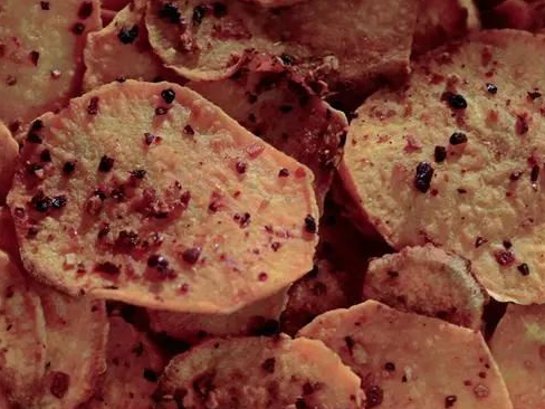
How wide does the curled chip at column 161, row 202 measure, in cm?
Approximately 4.3 cm.

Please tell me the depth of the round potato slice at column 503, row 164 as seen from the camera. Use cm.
Approximately 35.0 cm.

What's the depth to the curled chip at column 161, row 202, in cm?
Approximately 33.8 cm.

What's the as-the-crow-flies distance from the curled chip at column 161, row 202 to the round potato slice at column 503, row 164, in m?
Approximately 0.070 m.

